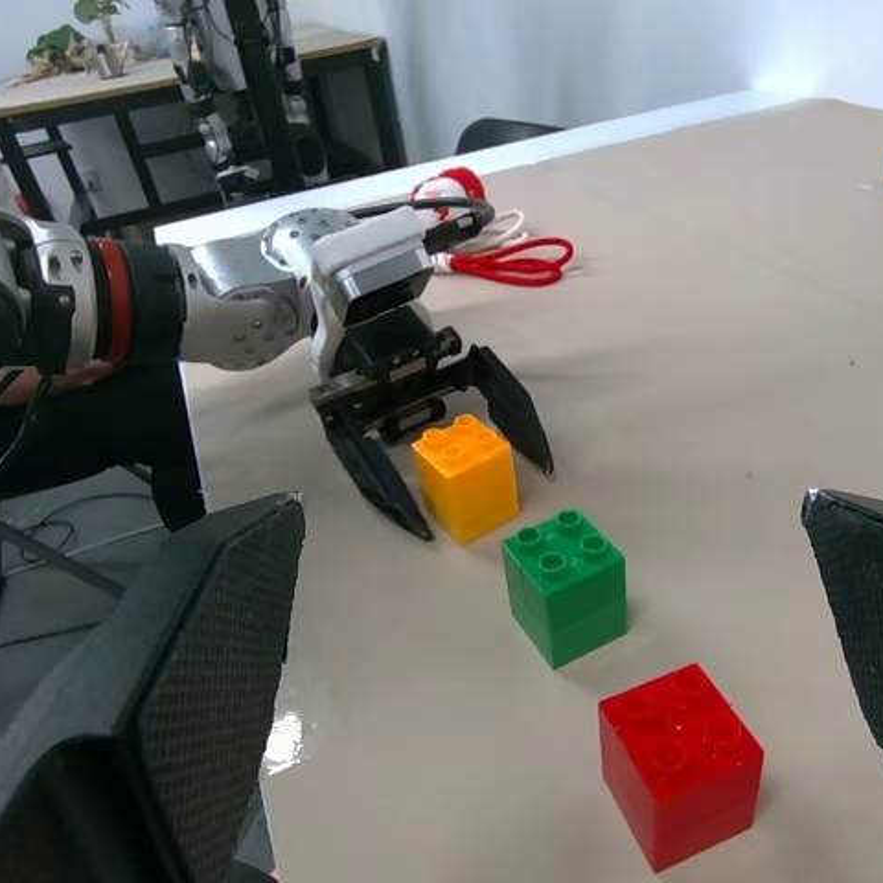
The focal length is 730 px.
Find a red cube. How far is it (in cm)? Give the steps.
Pixel: (679, 758)
Opposite edges: (643, 683), (722, 841)
Size in the image = sqrt((722 - 643)**2 + (841 - 683)**2) = 177 px
Real size ~ 4.6 cm
Depth = focal length * real size / size in the image = 730 * 4.6 / 177 = 19.0 cm
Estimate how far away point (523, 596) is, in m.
0.248
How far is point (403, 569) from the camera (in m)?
0.297
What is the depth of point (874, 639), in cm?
8.4
